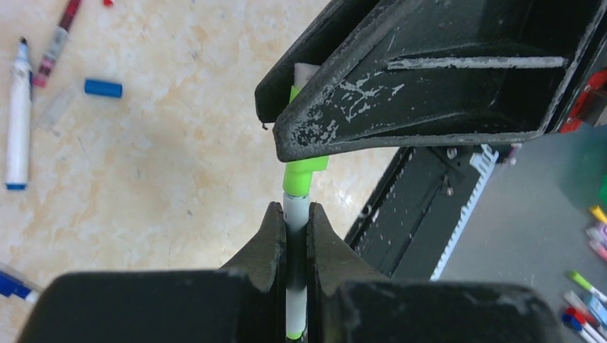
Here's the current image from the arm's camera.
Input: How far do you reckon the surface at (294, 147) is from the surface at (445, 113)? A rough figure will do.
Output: 5 cm.
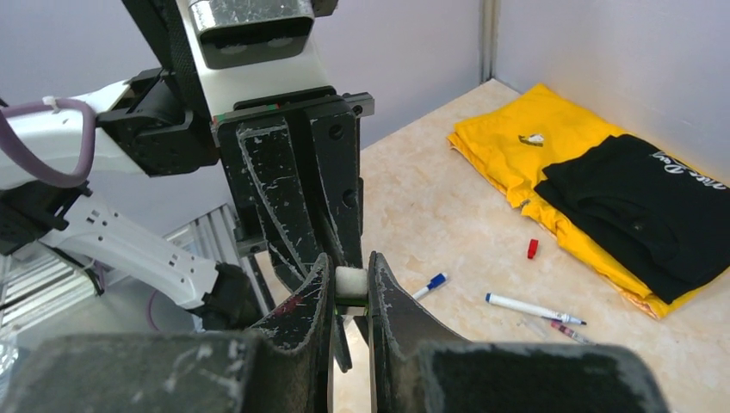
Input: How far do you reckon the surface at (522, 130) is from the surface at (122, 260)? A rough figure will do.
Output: 74 cm.
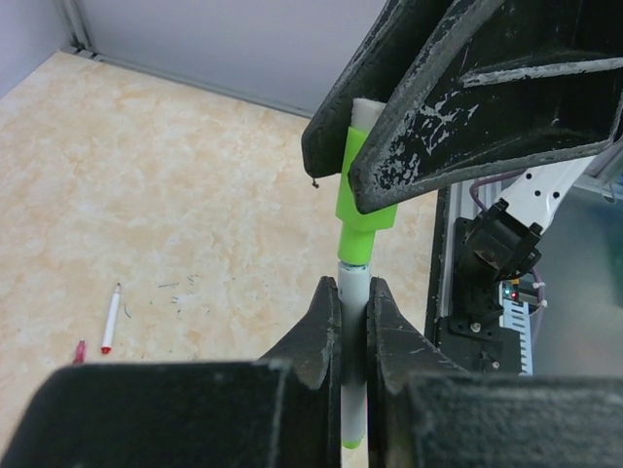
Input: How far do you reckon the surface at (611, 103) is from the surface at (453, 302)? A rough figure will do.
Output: 49 cm.
